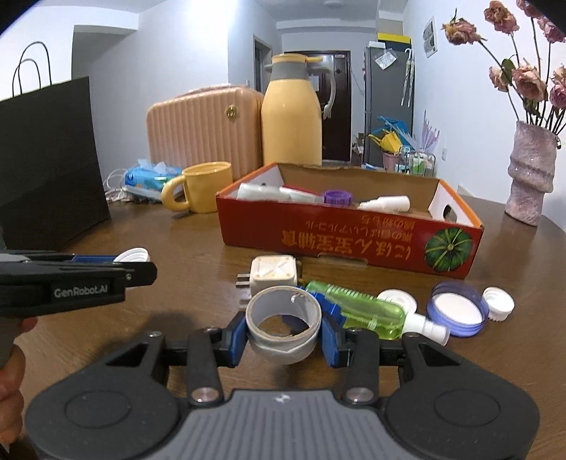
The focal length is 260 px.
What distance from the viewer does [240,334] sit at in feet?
0.36

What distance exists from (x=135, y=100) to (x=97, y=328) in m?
3.59

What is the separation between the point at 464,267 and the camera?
0.846ft

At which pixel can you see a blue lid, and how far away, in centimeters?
(456,313), 21.5 centimeters

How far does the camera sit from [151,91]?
2.46 m

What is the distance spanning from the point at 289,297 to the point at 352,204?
36.3 centimetres

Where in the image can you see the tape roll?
[283, 328]

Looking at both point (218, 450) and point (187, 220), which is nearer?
point (218, 450)

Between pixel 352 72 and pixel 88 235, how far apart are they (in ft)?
15.12

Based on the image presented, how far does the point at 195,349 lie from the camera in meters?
0.08

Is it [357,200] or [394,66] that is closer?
[357,200]

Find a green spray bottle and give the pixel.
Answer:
(367, 311)

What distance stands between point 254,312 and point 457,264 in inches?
9.84

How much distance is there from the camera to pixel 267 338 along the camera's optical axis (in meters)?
0.12

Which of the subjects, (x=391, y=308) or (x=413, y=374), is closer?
(x=413, y=374)

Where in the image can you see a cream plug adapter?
[273,273]

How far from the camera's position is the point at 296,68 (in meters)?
0.46

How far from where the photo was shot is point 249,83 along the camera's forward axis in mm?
2817

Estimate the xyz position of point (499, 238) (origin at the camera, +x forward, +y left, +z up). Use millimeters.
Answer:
(361, -393, 31)

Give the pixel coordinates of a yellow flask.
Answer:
[292,112]

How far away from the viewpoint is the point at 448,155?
1.47 metres

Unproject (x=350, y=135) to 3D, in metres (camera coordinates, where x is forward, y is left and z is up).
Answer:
(4.100, -1.130, 2.058)

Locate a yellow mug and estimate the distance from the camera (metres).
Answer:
[207,186], 0.437 metres
